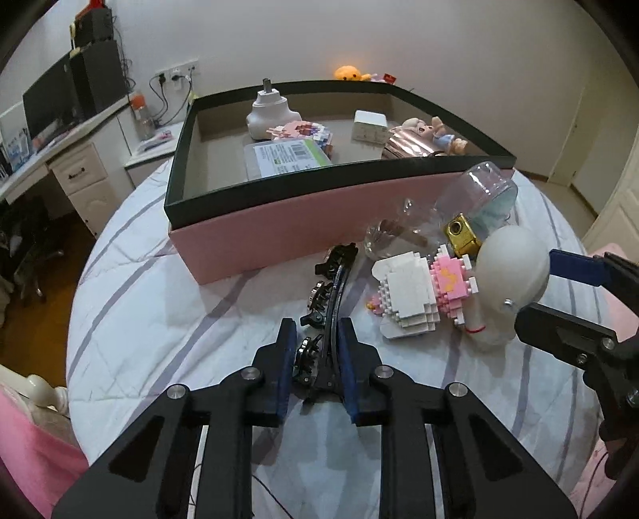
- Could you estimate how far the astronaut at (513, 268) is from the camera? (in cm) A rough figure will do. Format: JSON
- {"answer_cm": 8}
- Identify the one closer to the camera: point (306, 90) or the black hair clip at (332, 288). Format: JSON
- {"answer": "black hair clip at (332, 288)"}
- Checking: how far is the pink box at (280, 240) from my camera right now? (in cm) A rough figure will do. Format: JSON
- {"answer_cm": 13}
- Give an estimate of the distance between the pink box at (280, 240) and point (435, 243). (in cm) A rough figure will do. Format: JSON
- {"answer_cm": 9}
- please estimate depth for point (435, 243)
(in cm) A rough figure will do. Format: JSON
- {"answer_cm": 13}
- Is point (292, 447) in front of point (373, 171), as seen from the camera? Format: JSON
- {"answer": true}
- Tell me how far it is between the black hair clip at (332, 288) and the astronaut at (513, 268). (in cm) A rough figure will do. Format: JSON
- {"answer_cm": 9}
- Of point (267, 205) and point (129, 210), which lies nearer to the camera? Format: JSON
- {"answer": "point (267, 205)"}
